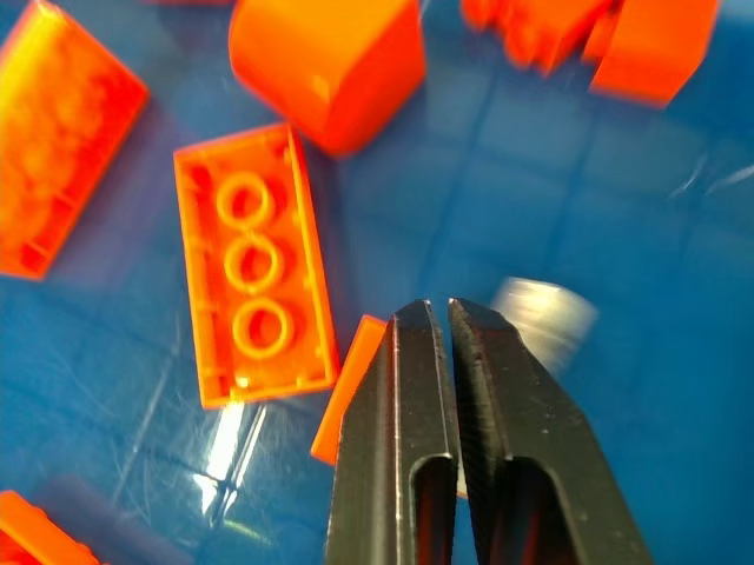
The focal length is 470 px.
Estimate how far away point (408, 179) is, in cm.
12.4
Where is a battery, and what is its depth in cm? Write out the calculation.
Location: (543, 316)
Edge pixels: (502, 287), (579, 344)
Size in the image = sqrt((579 - 502)^2 + (344 - 287)^2) = 96 px
Actual size: about 2.3 cm
Depth = focal length * actual size / size in the image = 470 * 2.3 / 96 = 11.3 cm
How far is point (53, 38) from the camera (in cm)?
11.1
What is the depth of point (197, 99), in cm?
13.5
